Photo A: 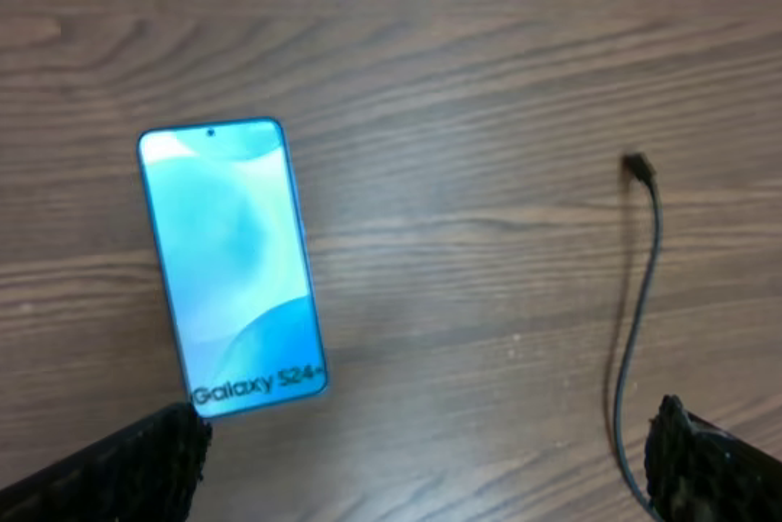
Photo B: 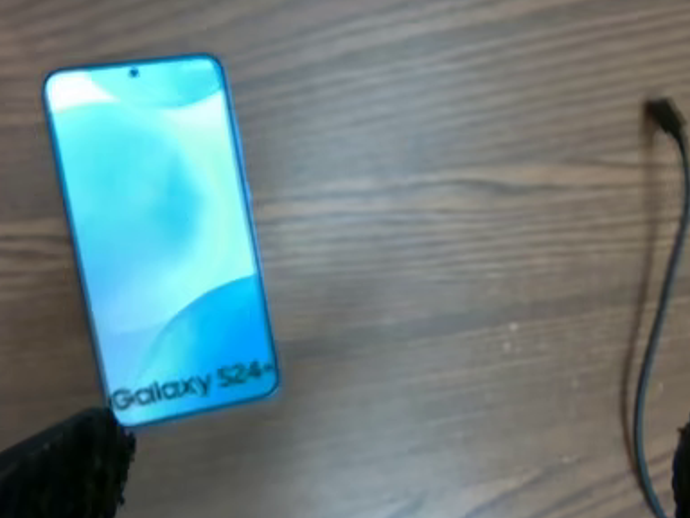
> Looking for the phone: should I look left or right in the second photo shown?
Left.
